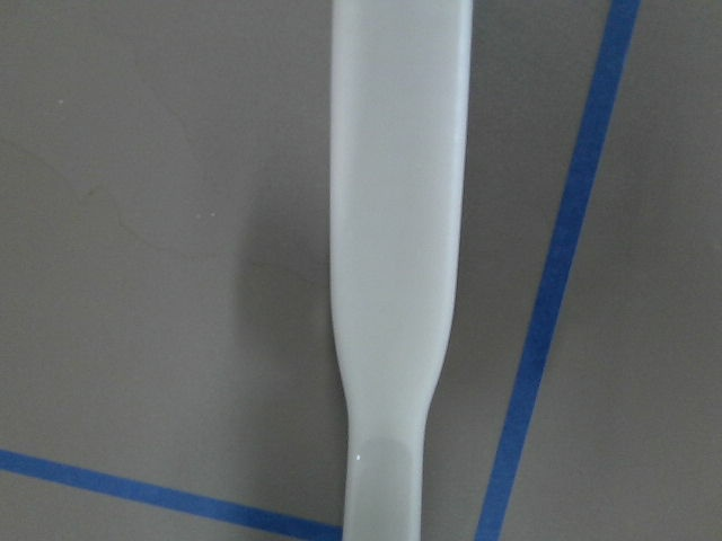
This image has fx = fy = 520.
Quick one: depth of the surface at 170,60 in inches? about 7.9 in
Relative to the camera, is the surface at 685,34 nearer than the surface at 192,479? yes
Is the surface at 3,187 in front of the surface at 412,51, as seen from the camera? no
